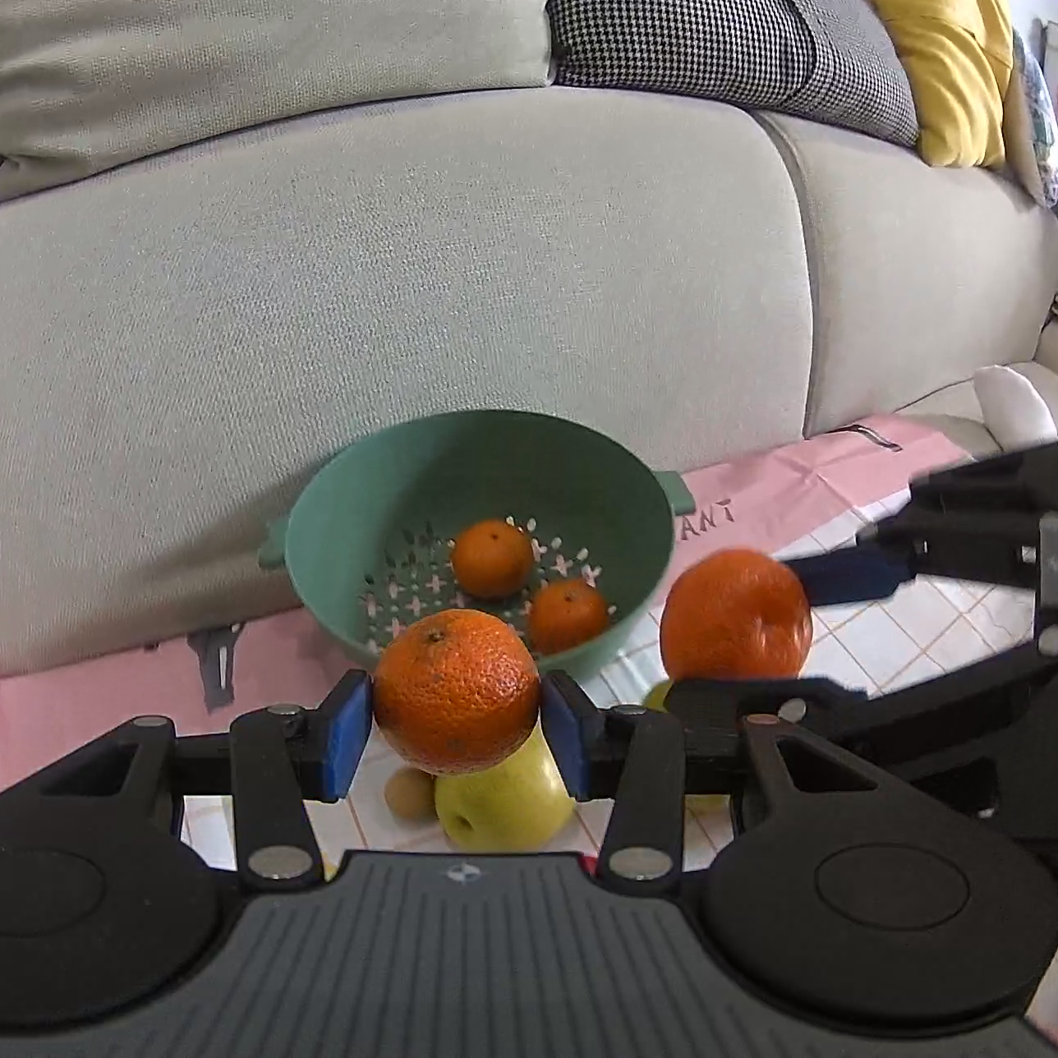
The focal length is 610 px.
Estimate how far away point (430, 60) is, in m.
0.31
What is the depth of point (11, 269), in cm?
26.1
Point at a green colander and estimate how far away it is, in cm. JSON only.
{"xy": [365, 540], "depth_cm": 36.6}
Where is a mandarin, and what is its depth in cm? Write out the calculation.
Position in the image: (457, 685)
Edge pixels: (385, 737), (527, 648)
Size in the image = sqrt((527 - 385)^2 + (737 - 648)^2) = 168 px
Real size: about 3.9 cm
Depth = focal length * real size / size in the image = 610 * 3.9 / 168 = 14.2 cm
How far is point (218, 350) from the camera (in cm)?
31.3
